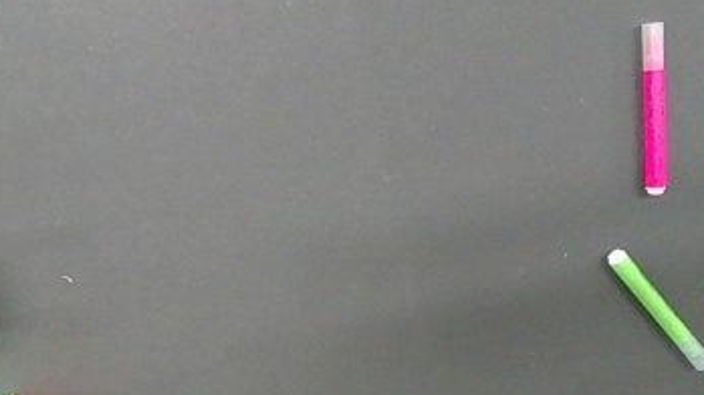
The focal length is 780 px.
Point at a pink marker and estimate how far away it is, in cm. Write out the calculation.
Position in the image: (652, 33)
Endpoints: (653, 23), (656, 194)
Size in pixels = sqrt((656 - 653)^2 + (194 - 23)^2) = 171 px
Actual size ≈ 13.1 cm
Distance from the camera = focal length * actual size / size in pixels = 780 * 13.1 / 171 = 59.8 cm
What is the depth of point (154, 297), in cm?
63.1
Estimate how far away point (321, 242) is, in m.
0.623
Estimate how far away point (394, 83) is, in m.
0.594
